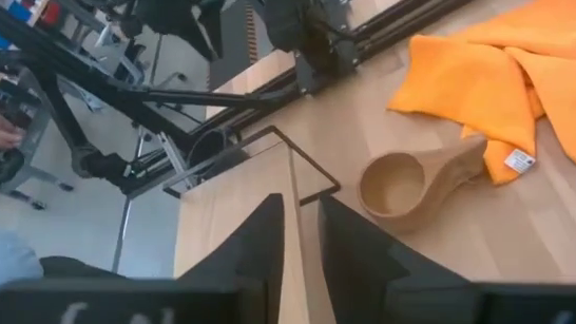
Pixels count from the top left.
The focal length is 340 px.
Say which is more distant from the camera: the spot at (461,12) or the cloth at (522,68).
the spot at (461,12)
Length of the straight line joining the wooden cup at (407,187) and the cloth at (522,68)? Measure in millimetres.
198 millimetres
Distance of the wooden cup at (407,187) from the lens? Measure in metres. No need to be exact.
0.45 metres
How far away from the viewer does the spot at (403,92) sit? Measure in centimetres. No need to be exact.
54 centimetres
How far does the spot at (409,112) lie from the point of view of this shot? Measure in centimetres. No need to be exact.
53 centimetres
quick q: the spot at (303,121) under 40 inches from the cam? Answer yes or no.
yes
